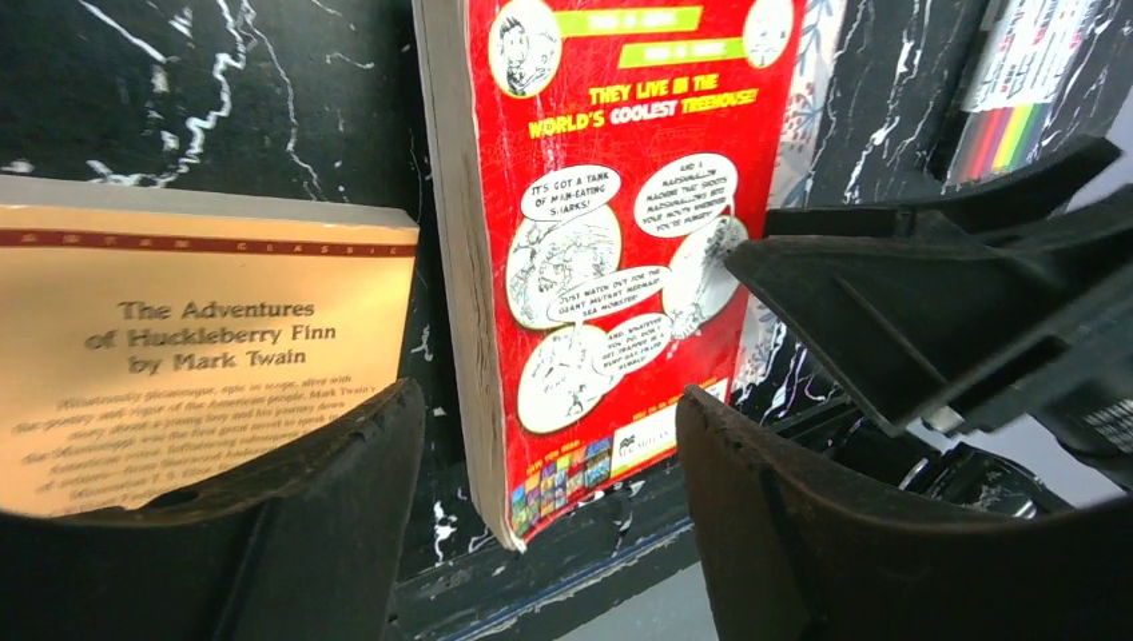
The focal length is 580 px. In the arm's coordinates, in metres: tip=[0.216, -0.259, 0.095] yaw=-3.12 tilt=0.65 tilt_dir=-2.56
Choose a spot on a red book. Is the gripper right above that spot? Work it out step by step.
Red book: pixel (603, 180)
Spot straight below the gripper: (473, 321)
Gap right in the picture ≈ 0.044 m
Gap up in the picture ≈ 0.039 m
Picture right, in the arm's axes = (cos(yaw), sin(yaw)) = (cos(-3.12), sin(-3.12)) = (-1.000, -0.022)
Picture up, in the arm's axes = (-sin(yaw), cos(yaw)) = (0.022, -1.000)
Move = gap right × picture right + gap up × picture up = 0.044 × (-1.000, -0.022) + 0.039 × (0.022, -1.000) = (-0.043, -0.040) m
New position = tip + move = (0.216, -0.259) + (-0.043, -0.040) = (0.173, -0.299) m
Length of the move = √((-0.043)² + (-0.040)²) = 0.059 m
Lined up (within 0.02 m)? 0.059 ≥ 0.02, so no
